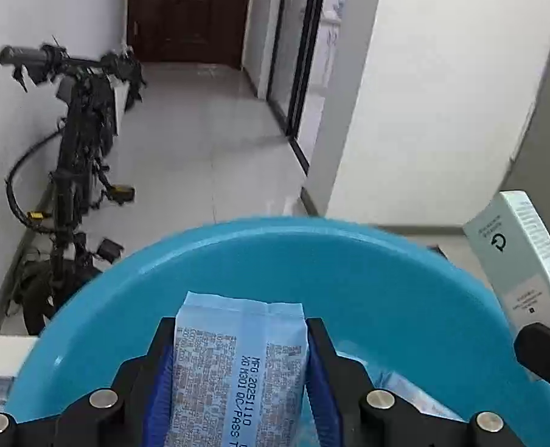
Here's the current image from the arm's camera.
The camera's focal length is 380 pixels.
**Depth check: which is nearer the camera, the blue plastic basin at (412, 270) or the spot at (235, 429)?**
The spot at (235, 429).

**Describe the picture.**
A black gripper holds a pale blue packet over a blue basin, with a white box at the right and a black bicycle-like object standing by the wall of a tiled hallway behind.

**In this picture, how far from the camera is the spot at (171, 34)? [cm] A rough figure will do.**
328 cm.

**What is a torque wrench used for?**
Tightening bolts to a set torque

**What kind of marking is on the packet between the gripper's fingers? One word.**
Text

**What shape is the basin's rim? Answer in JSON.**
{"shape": "round"}

